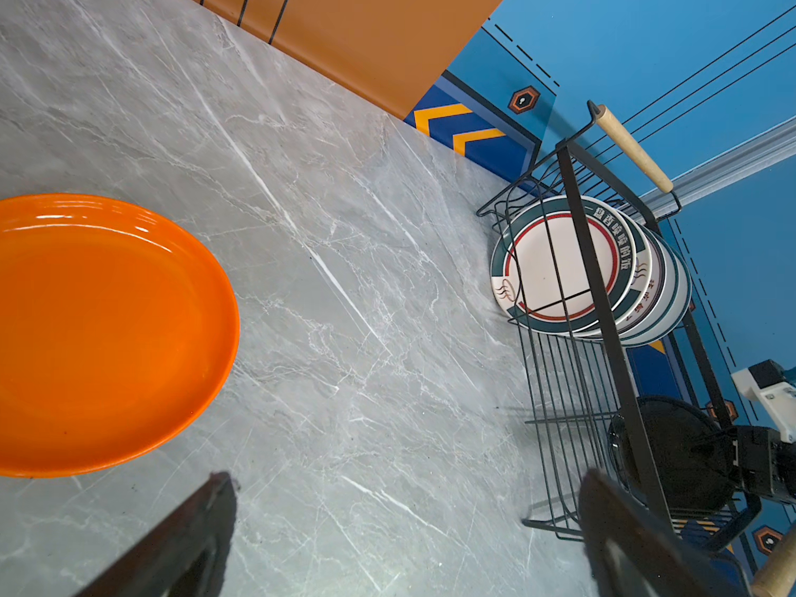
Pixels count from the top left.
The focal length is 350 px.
Depth-wise, along the approach, the orange plate at pixel (69, 335) lies in front of the fingers by 4.5 inches.
Measured left/right from the fingertips, the orange plate at pixel (69, 335) sits 7.7 inches to the left.
